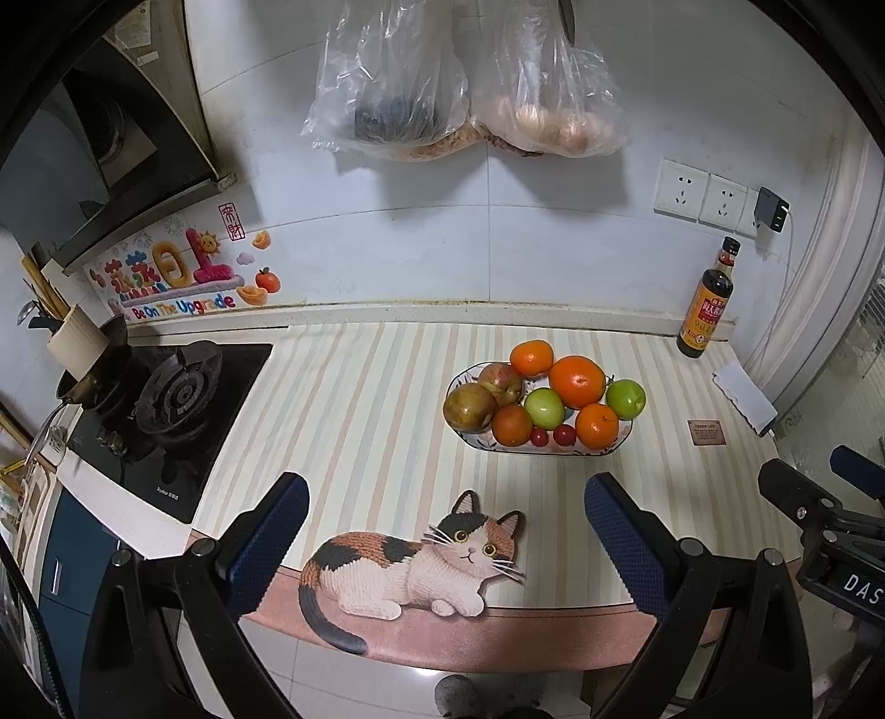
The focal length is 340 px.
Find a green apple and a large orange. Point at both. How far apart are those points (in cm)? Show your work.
Green apple: at (545, 408), depth ≈ 42.2 cm
Large orange: at (576, 378), depth ≈ 42.5 cm
Gap in the image plane ≈ 5.9 cm
Depth gap = 42.5 - 42.2 = 0.3 cm
Distance = √(gap in the image plane² + depth gap²) = √(5.9² + 0.3²) = 5.9 cm
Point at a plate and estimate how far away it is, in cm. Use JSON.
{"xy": [484, 440], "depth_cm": 44.3}
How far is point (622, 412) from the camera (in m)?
0.40
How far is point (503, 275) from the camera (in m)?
0.54
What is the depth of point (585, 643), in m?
0.27
